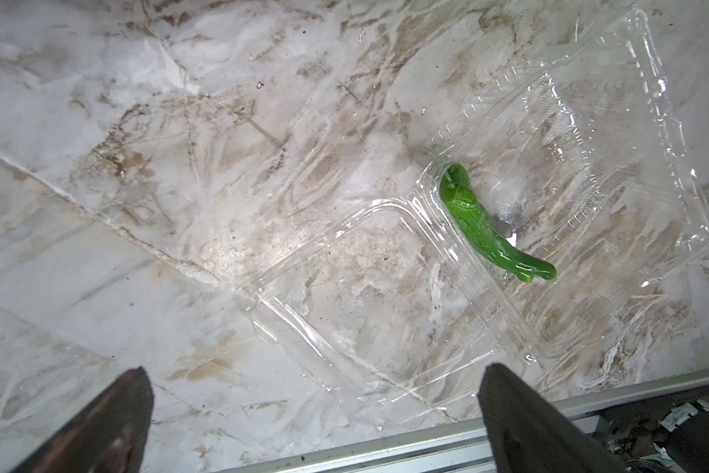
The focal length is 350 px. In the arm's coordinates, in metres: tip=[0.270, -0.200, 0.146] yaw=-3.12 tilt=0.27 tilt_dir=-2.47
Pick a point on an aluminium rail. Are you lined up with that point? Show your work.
Aluminium rail: pixel (363, 451)
Where the gripper would land: (272, 206)
Gap right in the image ≈ 0.069 m
Gap up in the image ≈ -0.220 m
Image right, in the arm's axes = (cos(yaw), sin(yaw)) = (cos(-3.12), sin(-3.12)) = (-1.000, -0.022)
Image up, in the arm's axes = (-sin(yaw), cos(yaw)) = (0.022, -1.000)
Move = gap right × image right + gap up × image up = 0.069 × (-1.000, -0.022) + (-0.220) × (0.022, -1.000) = (-0.074, 0.218) m
New position = tip + move = (0.270, -0.200) + (-0.074, 0.218) = (0.196, 0.018) m
Length of the move = √((-0.074)² + 0.218²) = 0.230 m
Lined up (within 0.02 m)? 0.230 ≥ 0.02, so no
